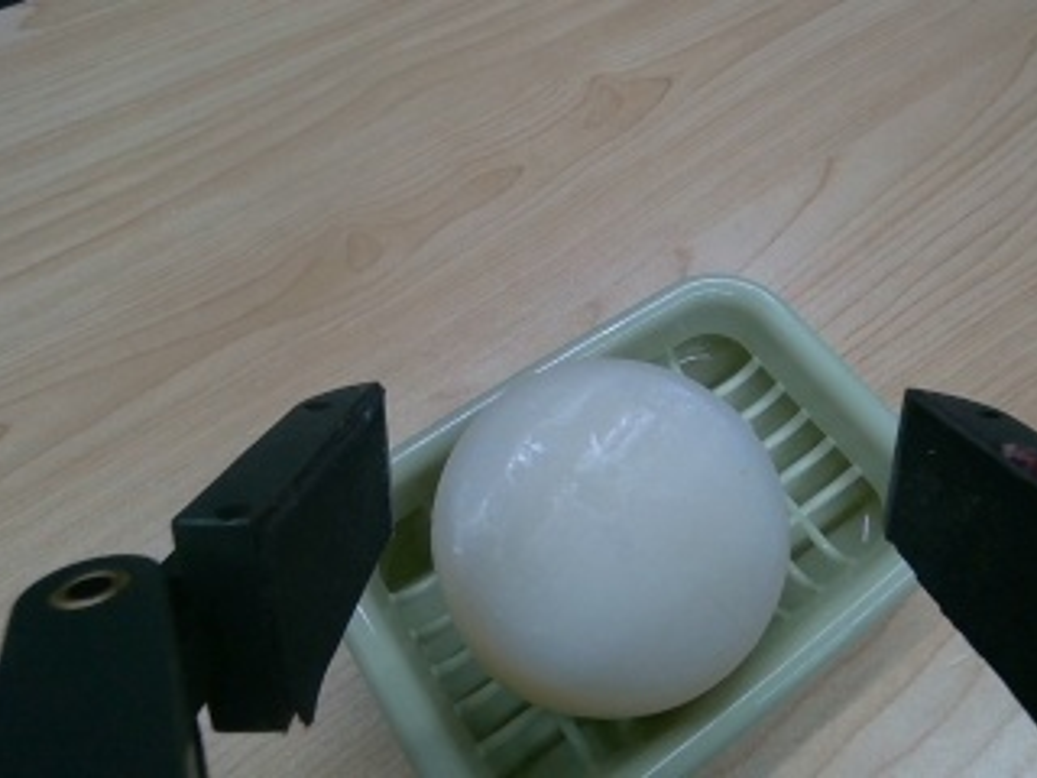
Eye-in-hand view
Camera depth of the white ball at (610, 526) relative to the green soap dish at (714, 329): closer.
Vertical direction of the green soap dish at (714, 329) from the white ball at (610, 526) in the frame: up
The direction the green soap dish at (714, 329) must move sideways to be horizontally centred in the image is left.
